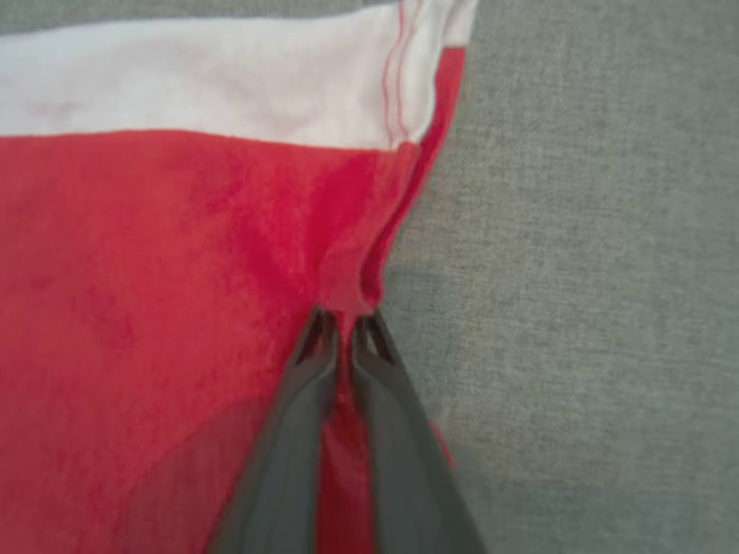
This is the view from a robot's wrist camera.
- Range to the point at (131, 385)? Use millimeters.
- It's about 92 millimeters away.
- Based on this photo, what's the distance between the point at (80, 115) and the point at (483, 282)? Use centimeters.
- Estimated: 11.6 centimeters.
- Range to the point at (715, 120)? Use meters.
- Approximately 0.109 meters.
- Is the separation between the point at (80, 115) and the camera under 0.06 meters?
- No
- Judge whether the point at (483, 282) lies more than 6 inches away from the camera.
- No
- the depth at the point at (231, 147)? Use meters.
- About 0.096 meters.
